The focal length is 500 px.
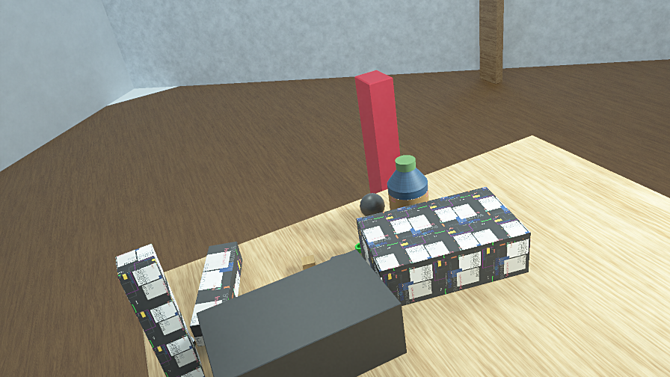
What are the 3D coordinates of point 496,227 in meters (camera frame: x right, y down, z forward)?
(0.216, 0.052, 0.669)

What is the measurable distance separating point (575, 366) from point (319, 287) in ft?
0.98

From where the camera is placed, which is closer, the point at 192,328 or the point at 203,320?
the point at 203,320

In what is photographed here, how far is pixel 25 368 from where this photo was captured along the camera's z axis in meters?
1.94

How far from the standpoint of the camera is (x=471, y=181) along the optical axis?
0.91 metres

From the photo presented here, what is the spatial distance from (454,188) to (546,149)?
0.718 ft

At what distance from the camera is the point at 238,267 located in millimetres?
772

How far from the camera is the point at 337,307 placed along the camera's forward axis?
0.57 metres

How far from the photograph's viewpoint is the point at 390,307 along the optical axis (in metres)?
0.56

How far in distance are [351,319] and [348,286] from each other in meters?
0.05

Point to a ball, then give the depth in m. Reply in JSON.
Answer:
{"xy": [372, 204], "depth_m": 0.826}

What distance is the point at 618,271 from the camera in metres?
0.66

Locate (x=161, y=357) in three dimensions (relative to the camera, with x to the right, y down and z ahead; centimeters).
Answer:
(-19.9, 19.4, 57.1)

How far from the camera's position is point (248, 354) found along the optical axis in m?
0.53

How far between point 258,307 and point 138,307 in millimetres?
132

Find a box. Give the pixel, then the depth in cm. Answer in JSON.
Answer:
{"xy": [217, 281], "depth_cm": 70.9}

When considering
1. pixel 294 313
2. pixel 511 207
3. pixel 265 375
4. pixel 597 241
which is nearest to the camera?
pixel 265 375

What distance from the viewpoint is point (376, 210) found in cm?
82.8

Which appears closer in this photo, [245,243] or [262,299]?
[262,299]
